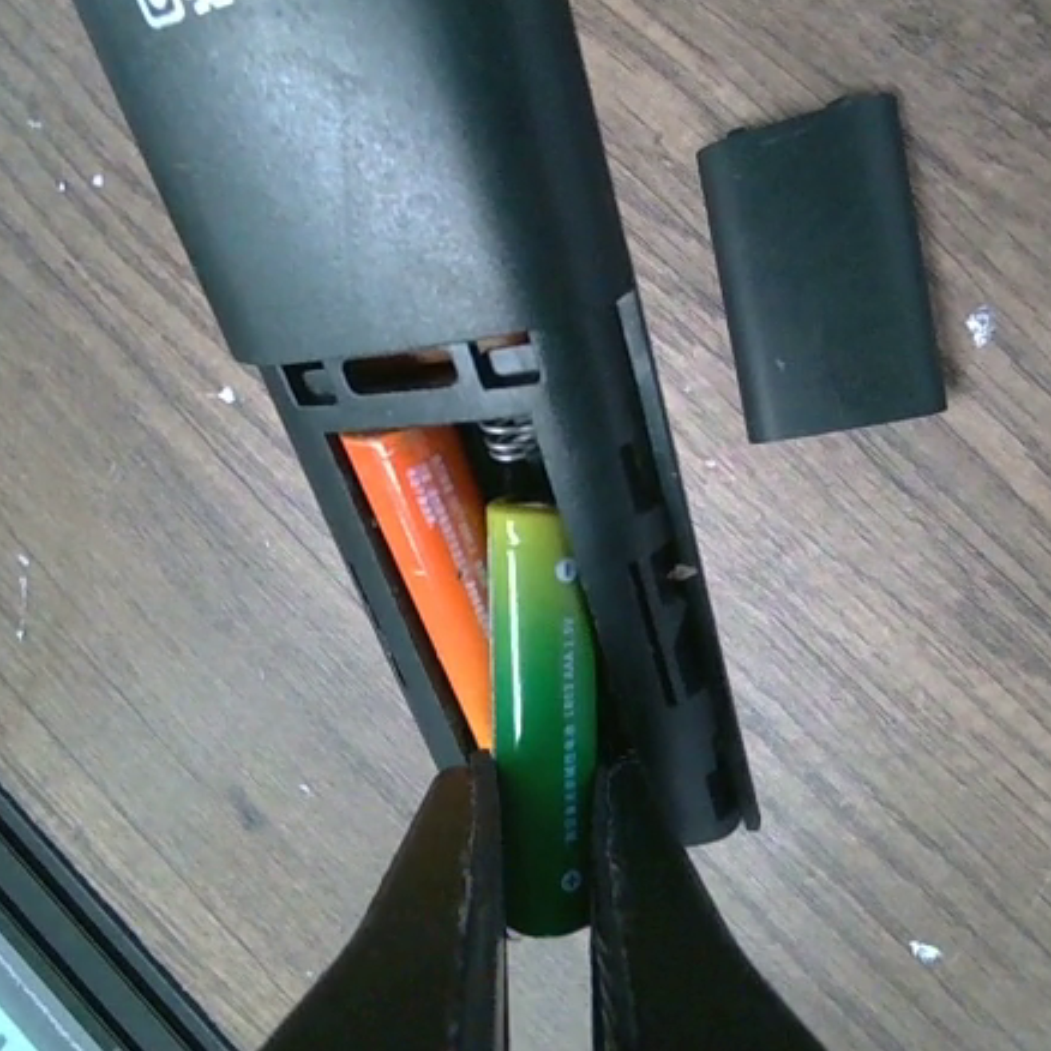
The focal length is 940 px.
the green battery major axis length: 4.2cm.
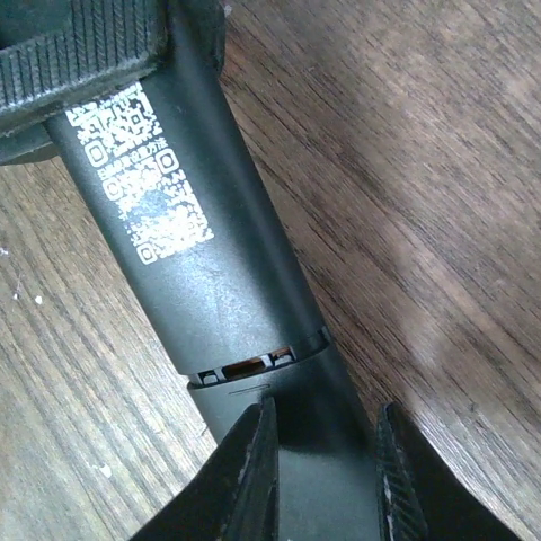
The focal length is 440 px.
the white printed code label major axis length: 3.1cm.
